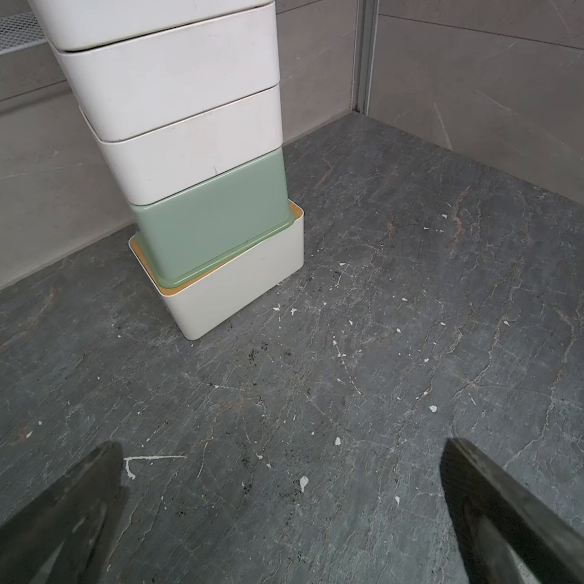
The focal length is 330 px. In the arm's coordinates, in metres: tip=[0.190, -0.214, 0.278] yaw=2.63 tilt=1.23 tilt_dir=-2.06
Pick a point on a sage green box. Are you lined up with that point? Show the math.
Sage green box: pixel (217, 227)
Going straight down, the gripper lands at: (309, 564)
Gap right in the picture ≈ -0.084 m
Gap up in the picture ≈ 0.267 m
Picture right, in the arm's axes = (cos(yaw), sin(yaw)) = (cos(2.63), sin(2.63)) = (-0.872, 0.490)
Picture up, in the arm's axes = (-sin(yaw), cos(yaw)) = (-0.490, -0.872)
Move = gap right * picture right + gap up * picture up = -0.084 * (-0.872, 0.490) + 0.267 * (-0.490, -0.872) = (-0.058, -0.274) m
Goal = tip + move = (0.190, -0.214) + (-0.058, -0.274) = (0.132, -0.488) m
Length of the move = sqrt((-0.058)^2 + (-0.274)^2) = 0.280 m
Lined up (within 0.02 m)? 0.280 >= 0.02, so no
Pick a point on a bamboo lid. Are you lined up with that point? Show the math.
Bamboo lid: pixel (175, 290)
Going straight down, the gripper lands at: (309, 564)
Gap right in the picture ≈ -0.137 m
Gap up in the picture ≈ 0.221 m
Picture right, in the arm's axes = (cos(yaw), sin(yaw)) = (cos(2.63), sin(2.63)) = (-0.872, 0.490)
Picture up, in the arm's axes = (-sin(yaw), cos(yaw)) = (-0.490, -0.872)
Move = gap right * picture right + gap up * picture up = -0.137 * (-0.872, 0.490) + 0.221 * (-0.490, -0.872) = (0.011, -0.260) m
Goal = tip + move = (0.190, -0.214) + (0.011, -0.260) = (0.201, -0.474) m
Length of the move = sqrt(0.011^2 + (-0.260)^2) = 0.260 m
Lined up (within 0.02 m)? 0.260 >= 0.02, so no
